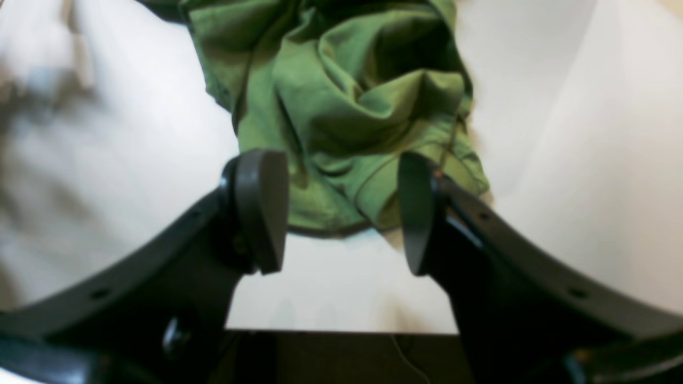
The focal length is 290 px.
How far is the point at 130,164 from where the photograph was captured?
210 mm

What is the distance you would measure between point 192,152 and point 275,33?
113mm

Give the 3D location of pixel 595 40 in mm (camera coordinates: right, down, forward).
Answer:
(239, -143, 272)

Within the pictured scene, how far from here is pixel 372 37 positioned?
0.214 meters

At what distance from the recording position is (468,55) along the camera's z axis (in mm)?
251

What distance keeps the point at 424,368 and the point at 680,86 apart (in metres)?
0.362

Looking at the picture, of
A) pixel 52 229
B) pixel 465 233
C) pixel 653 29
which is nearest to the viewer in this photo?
pixel 465 233

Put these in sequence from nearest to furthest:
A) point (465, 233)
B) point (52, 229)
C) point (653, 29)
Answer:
1. point (465, 233)
2. point (52, 229)
3. point (653, 29)

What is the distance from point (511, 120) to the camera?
0.247 metres

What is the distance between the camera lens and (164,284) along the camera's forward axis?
61 millimetres

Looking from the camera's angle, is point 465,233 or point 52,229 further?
point 52,229

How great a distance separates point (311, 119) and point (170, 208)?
0.392 feet

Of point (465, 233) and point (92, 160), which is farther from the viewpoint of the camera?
point (92, 160)

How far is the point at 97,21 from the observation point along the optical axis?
22.3 centimetres

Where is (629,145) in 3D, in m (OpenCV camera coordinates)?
(0.258, -0.042, 0.259)

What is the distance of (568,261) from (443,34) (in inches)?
8.12

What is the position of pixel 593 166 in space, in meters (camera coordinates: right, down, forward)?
(0.218, -0.023, 0.251)

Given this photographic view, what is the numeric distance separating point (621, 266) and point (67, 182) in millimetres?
434

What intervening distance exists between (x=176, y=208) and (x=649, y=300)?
383 millimetres

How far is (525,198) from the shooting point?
238 millimetres

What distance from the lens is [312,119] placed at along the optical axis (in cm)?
19.2

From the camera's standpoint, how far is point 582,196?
245mm

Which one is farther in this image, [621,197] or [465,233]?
[621,197]
